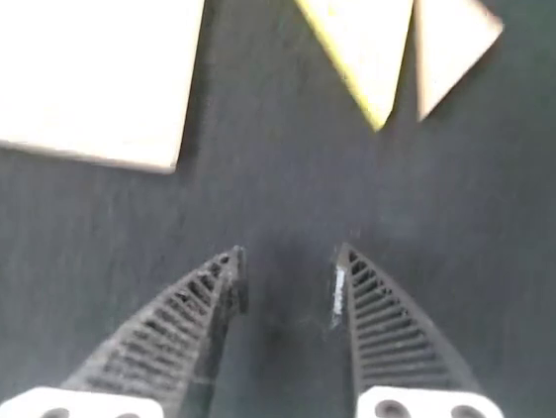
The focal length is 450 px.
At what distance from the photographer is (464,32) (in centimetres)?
15.4

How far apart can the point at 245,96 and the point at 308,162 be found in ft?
0.101

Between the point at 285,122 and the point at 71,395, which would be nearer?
the point at 71,395

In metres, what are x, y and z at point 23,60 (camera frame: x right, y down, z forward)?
(-0.080, -0.047, 0.141)

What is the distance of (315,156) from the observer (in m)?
0.152

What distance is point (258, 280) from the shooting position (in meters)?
0.147

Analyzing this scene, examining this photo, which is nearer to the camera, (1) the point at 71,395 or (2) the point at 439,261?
(1) the point at 71,395

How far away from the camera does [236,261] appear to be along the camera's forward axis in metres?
0.125

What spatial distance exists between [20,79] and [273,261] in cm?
9.9

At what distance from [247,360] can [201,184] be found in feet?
0.191

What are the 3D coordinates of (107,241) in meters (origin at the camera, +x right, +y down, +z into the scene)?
(-0.054, 0.010, 0.142)

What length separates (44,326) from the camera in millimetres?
138

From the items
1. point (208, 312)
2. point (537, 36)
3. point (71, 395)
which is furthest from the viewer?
point (537, 36)

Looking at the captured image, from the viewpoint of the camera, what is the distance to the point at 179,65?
0.148 m

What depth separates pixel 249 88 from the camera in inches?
5.96

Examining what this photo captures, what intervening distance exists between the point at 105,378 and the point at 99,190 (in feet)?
0.241

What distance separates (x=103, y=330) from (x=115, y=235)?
0.096 ft

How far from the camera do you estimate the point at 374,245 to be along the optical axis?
0.153 m

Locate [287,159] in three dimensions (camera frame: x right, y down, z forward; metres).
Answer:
(0.003, -0.017, 0.151)

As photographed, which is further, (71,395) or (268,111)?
(268,111)

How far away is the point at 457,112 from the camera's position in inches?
6.24

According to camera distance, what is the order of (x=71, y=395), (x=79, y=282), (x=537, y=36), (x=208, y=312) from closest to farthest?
(x=71, y=395) → (x=208, y=312) → (x=79, y=282) → (x=537, y=36)

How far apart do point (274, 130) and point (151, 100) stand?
41mm
